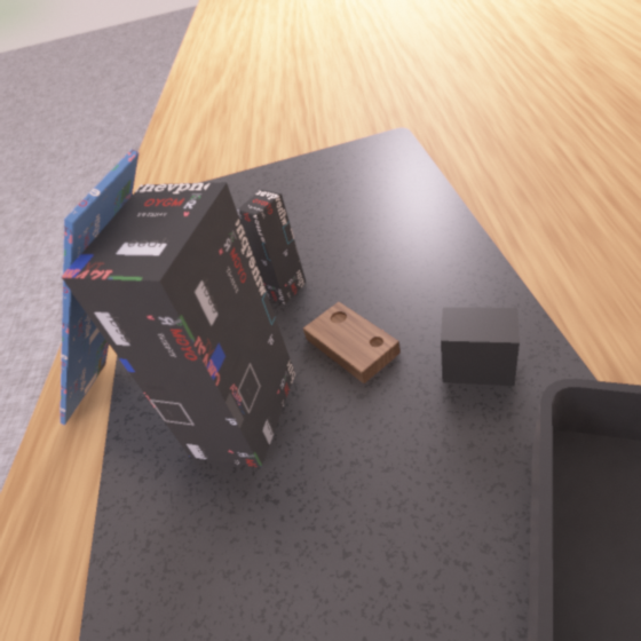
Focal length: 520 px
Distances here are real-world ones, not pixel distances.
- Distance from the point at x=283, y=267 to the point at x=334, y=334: 72 mm
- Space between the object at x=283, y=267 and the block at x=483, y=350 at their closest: 133 mm
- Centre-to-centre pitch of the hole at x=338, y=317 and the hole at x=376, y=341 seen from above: 39 mm
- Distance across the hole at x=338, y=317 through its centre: 12 mm
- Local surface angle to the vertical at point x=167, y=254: 90°
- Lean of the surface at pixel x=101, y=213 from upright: 35°
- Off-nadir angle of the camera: 46°
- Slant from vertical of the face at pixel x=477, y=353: 0°
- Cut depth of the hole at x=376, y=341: 4 mm
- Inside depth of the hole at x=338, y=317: 3 mm
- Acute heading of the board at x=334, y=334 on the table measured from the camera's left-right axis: 50°
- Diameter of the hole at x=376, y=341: 10 mm
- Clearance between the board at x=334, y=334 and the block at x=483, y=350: 29 mm
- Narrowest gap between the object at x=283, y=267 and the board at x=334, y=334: 43 mm
